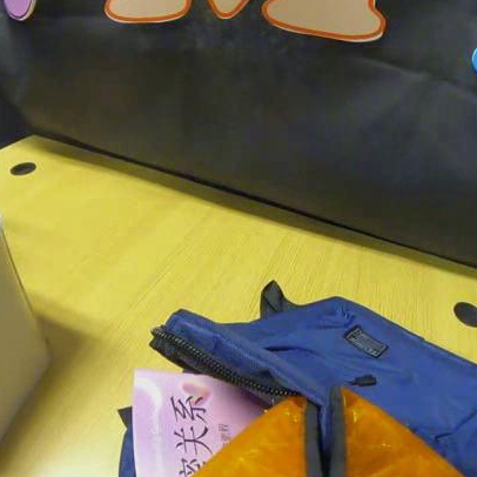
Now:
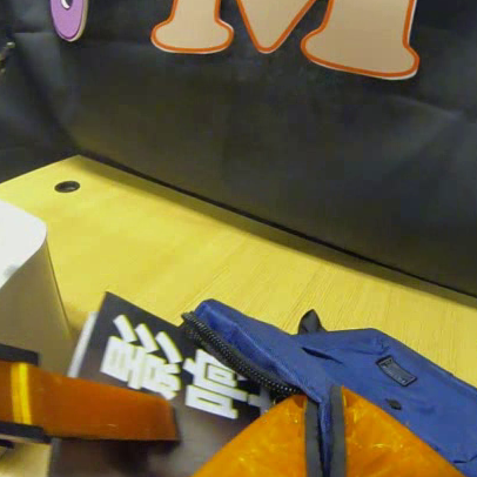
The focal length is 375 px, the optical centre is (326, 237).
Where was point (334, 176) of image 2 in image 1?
[297, 142]
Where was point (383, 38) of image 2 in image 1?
[348, 0]
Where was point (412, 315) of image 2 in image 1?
[383, 280]
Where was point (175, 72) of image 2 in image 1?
[130, 44]
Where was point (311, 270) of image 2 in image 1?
[278, 238]
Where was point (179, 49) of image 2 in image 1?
[133, 20]
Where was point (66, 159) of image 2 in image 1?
[20, 140]
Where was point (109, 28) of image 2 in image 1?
[61, 4]
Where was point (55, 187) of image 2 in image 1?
[10, 170]
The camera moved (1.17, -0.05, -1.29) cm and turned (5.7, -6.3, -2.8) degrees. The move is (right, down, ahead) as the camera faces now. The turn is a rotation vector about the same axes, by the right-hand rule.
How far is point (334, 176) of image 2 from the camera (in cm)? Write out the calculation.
Match in image 1: (297, 142)
Lens distortion: too large to triangulate
Estimated depth: about 55.2 cm
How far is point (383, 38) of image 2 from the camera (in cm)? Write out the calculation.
Match in image 1: (348, 0)
Lens distortion: too large to triangulate
Estimated depth: about 40.4 cm
